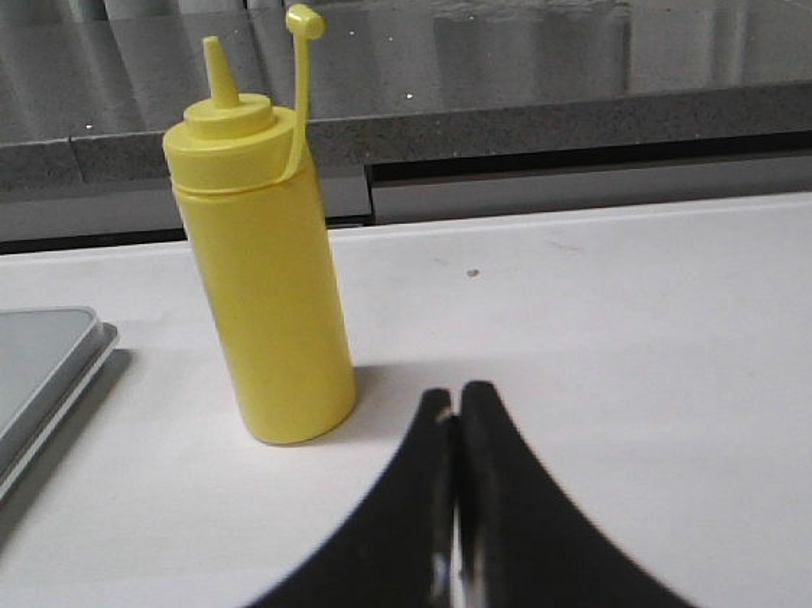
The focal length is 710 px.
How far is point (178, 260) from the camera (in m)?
0.572
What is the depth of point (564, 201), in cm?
59.8
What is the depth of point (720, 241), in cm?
52.4
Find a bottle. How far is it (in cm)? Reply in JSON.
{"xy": [265, 282], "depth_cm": 32.5}
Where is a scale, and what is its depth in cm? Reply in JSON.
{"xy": [52, 363], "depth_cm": 39.3}
